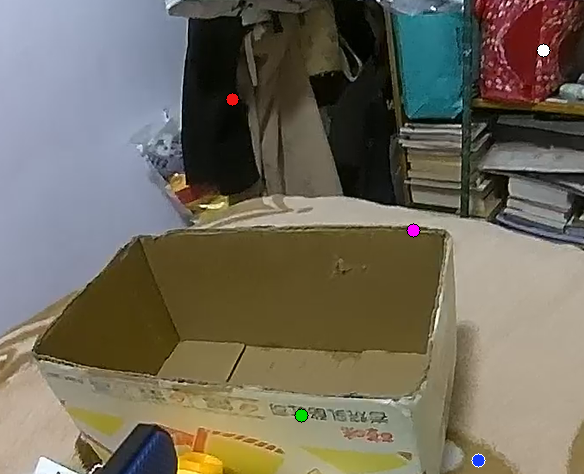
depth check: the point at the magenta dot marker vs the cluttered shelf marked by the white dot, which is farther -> the cluttered shelf marked by the white dot
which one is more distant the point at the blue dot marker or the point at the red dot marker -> the point at the red dot marker
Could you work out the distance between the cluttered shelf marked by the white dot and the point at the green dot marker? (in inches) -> 38.8 in
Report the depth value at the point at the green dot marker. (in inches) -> 9.6 in
